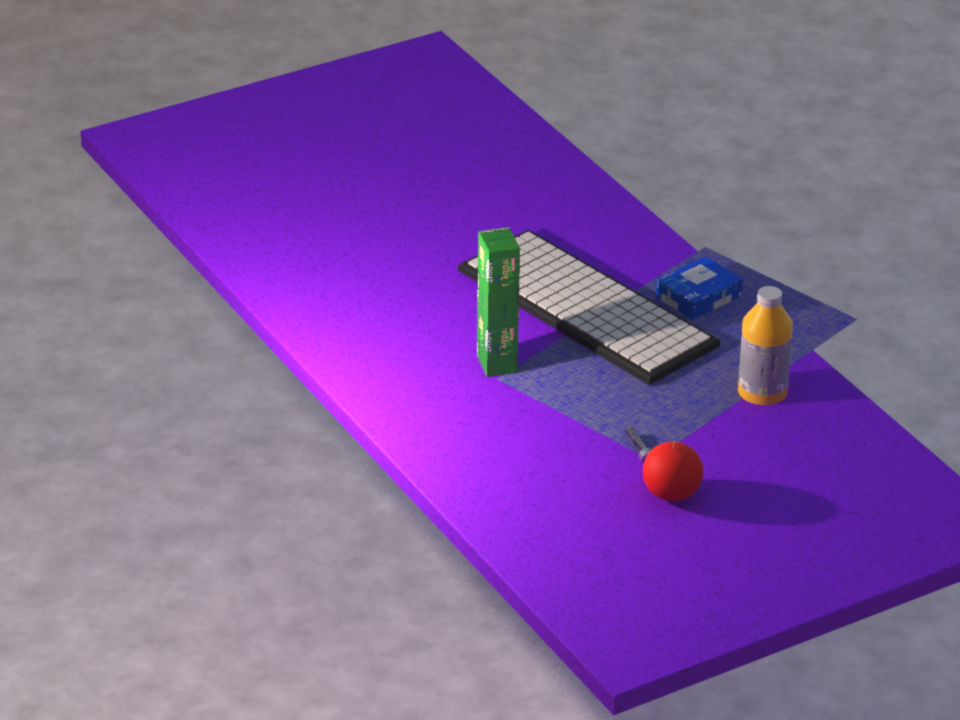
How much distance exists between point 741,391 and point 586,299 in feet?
0.902

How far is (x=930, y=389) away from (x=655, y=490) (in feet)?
5.665

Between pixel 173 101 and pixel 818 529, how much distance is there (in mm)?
2697

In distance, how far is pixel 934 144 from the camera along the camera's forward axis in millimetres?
6337

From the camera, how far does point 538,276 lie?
4.444 metres

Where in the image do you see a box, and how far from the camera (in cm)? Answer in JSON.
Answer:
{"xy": [498, 301], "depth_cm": 421.8}

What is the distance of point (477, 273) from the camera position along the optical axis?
14.611 ft

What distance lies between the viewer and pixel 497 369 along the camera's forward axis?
4278 millimetres

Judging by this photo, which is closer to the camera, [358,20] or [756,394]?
[756,394]

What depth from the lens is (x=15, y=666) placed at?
5.058 metres

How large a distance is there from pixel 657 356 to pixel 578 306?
15.0cm

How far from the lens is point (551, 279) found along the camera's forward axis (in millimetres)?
4438

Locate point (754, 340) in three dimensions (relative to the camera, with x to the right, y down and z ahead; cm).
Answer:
(34.3, -2.4, 418.9)

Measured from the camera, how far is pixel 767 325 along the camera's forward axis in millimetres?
4178

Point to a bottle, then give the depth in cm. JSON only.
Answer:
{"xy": [765, 350], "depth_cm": 419.1}

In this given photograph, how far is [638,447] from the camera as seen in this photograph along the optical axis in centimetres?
414.1

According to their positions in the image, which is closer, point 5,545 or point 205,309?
point 5,545

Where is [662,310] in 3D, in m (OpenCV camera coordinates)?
(0.239, -0.065, 4.381)

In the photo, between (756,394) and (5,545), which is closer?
(756,394)
